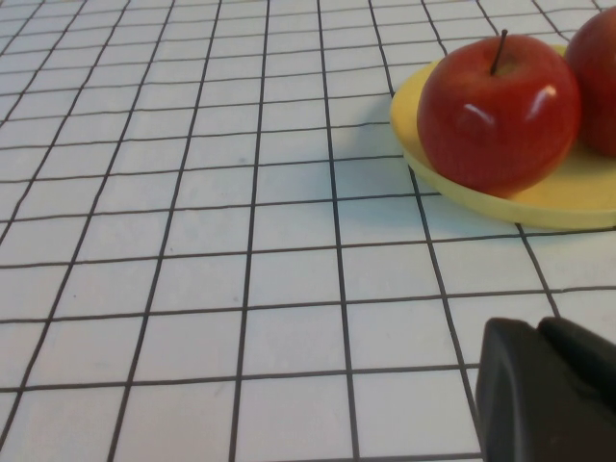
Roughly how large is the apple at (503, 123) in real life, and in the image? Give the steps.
Actual size ≈ 8.1 cm
Endpoints: (468, 44), (531, 185)
Size in pixels = sqrt((531 - 468)^2 + (185 - 44)^2) = 154 px
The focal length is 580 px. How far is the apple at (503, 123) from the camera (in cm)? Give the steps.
Distance = focal length * actual size / size in pixels = 580 * 8.1 / 154 = 30.5 cm
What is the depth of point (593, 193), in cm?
32.3
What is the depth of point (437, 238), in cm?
31.1
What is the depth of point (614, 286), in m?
0.278
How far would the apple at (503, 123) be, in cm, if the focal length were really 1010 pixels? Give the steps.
Distance = focal length * actual size / size in pixels = 1010 * 8.1 / 154 = 53.1 cm
